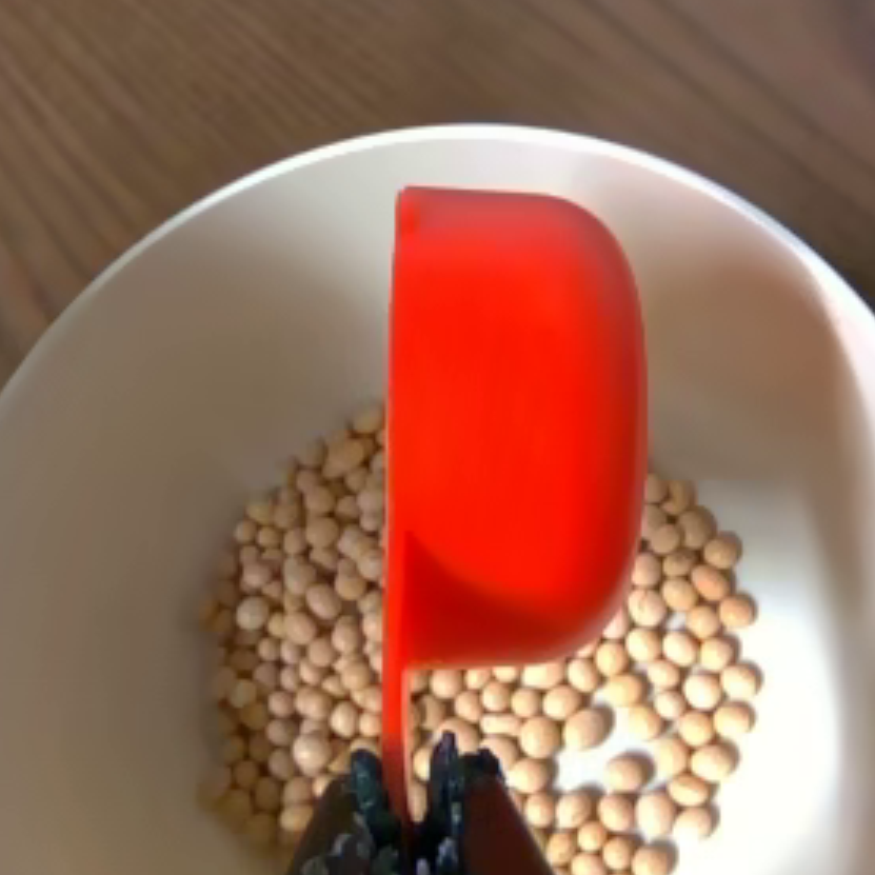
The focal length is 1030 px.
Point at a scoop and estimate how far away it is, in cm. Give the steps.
Location: (516, 364)
Edges: (388, 498), (638, 503)
Span in pixels = √((638 − 388)² + (503 − 498)²) = 250 px
Physical span ≈ 2.6 cm
Depth = focal length × physical span ÷ span in pixels = 1030 × 2.6 ÷ 250 = 10.7 cm
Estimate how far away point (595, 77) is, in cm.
29.8
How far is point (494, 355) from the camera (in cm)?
10.2
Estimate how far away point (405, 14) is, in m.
0.328
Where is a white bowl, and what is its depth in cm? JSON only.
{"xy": [200, 364], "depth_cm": 20.7}
